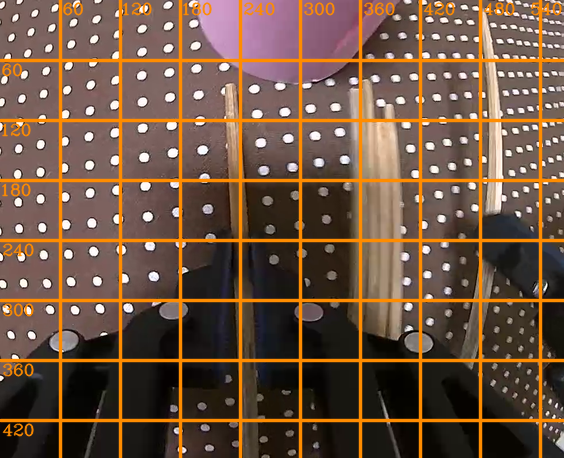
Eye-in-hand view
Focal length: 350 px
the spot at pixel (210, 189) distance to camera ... 4.9 in
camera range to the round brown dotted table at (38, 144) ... 4.4 in
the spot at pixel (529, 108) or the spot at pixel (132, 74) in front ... the spot at pixel (132, 74)
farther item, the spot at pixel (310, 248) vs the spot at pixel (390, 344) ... the spot at pixel (310, 248)
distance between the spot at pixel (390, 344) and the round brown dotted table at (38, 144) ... 5.4 in
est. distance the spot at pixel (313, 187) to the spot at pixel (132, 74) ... 3.3 in
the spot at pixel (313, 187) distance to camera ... 5.3 in
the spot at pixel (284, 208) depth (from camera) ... 5.2 in
